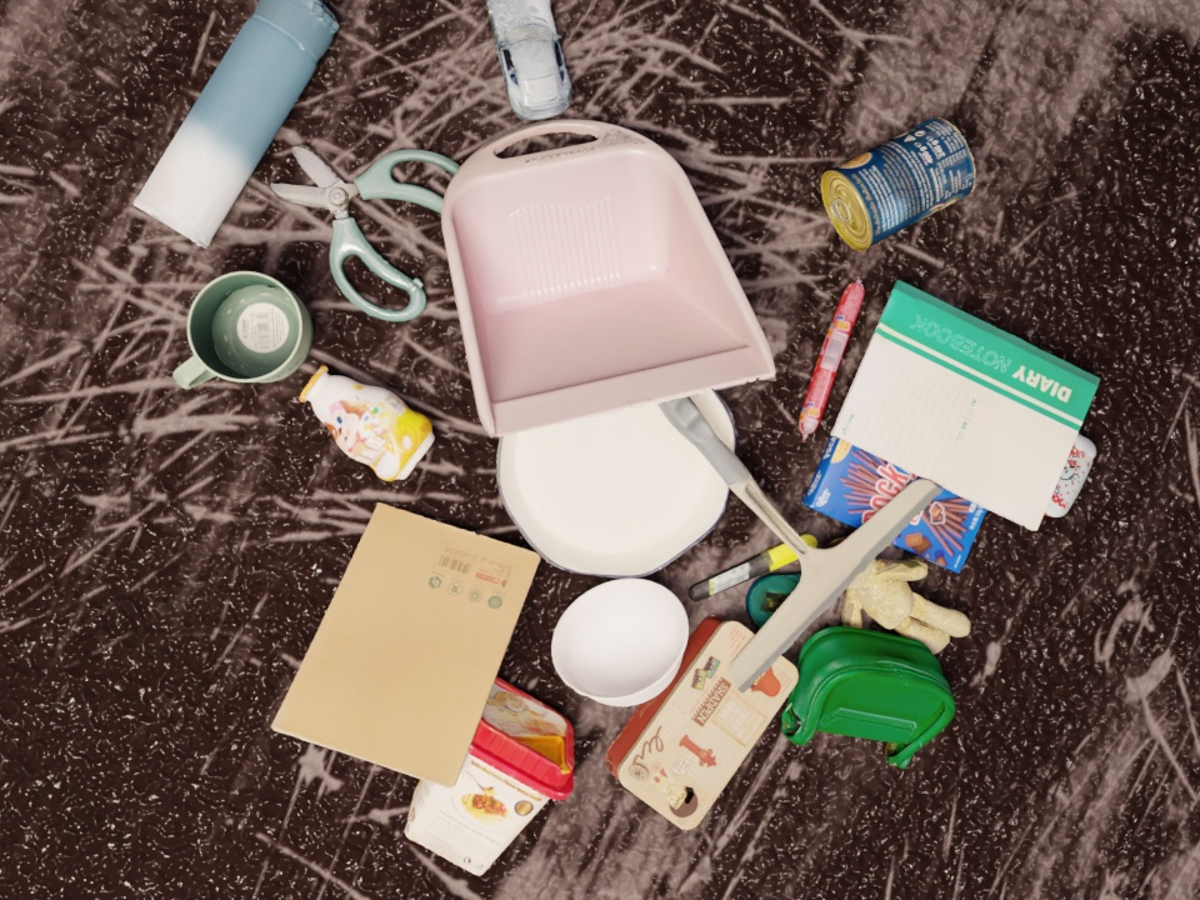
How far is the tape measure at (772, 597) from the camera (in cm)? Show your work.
Edges: (799, 573), (753, 626)
Real span parallel to the image plane: about 6.2 cm
Span in pixels = sqrt((799 - 753)^2 + (626 - 573)^2) = 70 px
Focal length: about 1150 px
Depth = focal length * real span / span in pixels = 1150 * 6.2 / 70 = 101.9 cm
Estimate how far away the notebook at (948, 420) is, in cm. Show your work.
Edges: (860, 362), (1067, 459)
Real span parallel to the image plane: about 20.0 cm
Span in pixels = sqrt((1067 - 860)^2 + (459 - 362)^2) = 229 px
Depth = focal length * real span / span in pixels = 1150 * 20.0 / 229 = 100.4 cm
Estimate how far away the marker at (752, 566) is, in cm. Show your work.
Edges: (690, 598), (816, 539)
Real span parallel to the image plane: about 12.4 cm
Span in pixels = sqrt((816 - 690)^2 + (598 - 539)^2) = 139 px
Depth = focal length * real span / span in pixels = 1150 * 12.4 / 139 = 102.6 cm
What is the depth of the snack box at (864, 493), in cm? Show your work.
Edges: (816, 469), (974, 539)
Real span parallel to the image plane: about 15.6 cm
Span in pixels = sqrt((974 - 816)^2 + (539 - 469)^2) = 173 px
Depth = focal length * real span / span in pixels = 1150 * 15.6 / 173 = 103.7 cm
